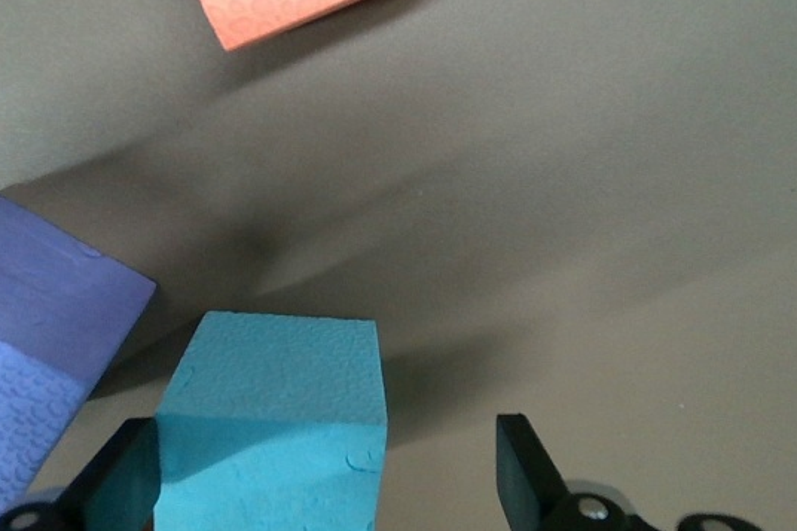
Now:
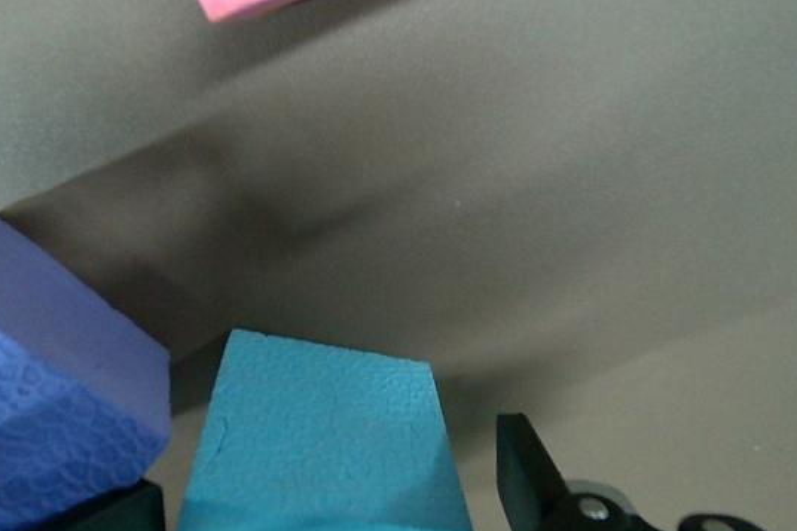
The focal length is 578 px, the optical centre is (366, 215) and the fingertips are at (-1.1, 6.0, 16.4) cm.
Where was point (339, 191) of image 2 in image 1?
[321, 184]
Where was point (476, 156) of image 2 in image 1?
[435, 155]
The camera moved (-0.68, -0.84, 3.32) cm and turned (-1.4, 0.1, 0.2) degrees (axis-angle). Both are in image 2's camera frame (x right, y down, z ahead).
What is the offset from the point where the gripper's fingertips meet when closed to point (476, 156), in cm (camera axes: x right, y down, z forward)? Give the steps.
Same point in image 1: (435, 155)
Lens distortion: small
Without the rotation = (435, 155) rotated by (1.4, -0.1, -0.2) degrees = (434, 140)
Shift in x = 434 − 476 = -42 px
Pixels from centre = 434 − 366 = 68 px
Depth = (focal length × move right − pixels from centre × move ahead) / shift = (578 × (-0.68) − 68 × 3.32) / (-42) = (-393.04 − 225.76) / (-42) = -618.8 / (-42) = 14.7 cm
Right of the camera = (x − centre x) × depth / focal length = (476 − 366) × 14.7 / 578 = 2.8 cm
Down from the camera = (y − centre y) × depth / focal length = (156 − 215) × 14.7 / 578 = -1.5 cm
Offset = (right, down, depth) − fingertips = (2.8, -1.5, 14.7) − (-1.1, 6.0, 16.4) = (3.9, -7.5, -1.7) cm
Would the fingertips close on that exact spot? no
